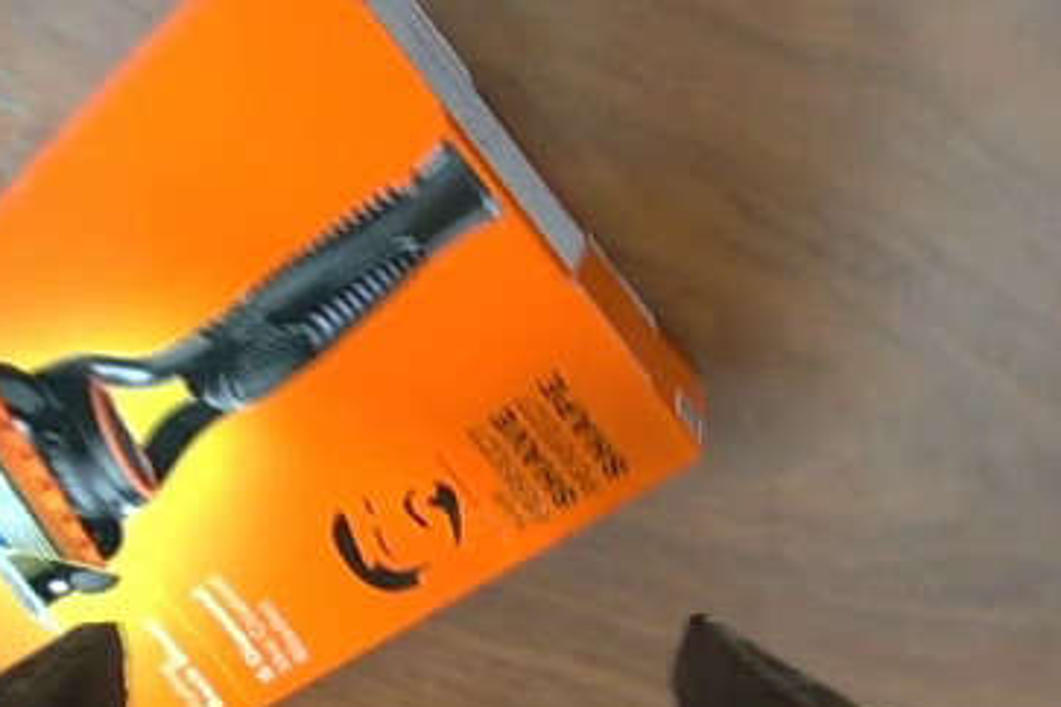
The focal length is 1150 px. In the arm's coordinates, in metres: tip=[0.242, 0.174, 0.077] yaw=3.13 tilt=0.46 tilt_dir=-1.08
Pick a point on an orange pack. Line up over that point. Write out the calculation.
Orange pack: pixel (279, 360)
Spot straight below the gripper: (467, 491)
Gap right in the image ≈ -0.031 m
Gap up in the image ≈ 0.020 m
Image right, in the arm's axes = (cos(yaw), sin(yaw)) = (cos(3.13), sin(3.13)) = (-1.000, 0.012)
Image up, in the arm's axes = (-sin(yaw), cos(yaw)) = (-0.012, -1.000)
Move = gap right * image right + gap up * image up = -0.031 * (-1.000, 0.012) + 0.020 * (-0.012, -1.000) = (0.031, -0.020) m
Target = tip + move = (0.242, 0.174) + (0.031, -0.020) = (0.273, 0.154) m
Length of the move = sqrt(0.031^2 + (-0.020)^2) = 0.037 m
Lined up before the move (within 0.02 m)? 0.037 >= 0.02, so no
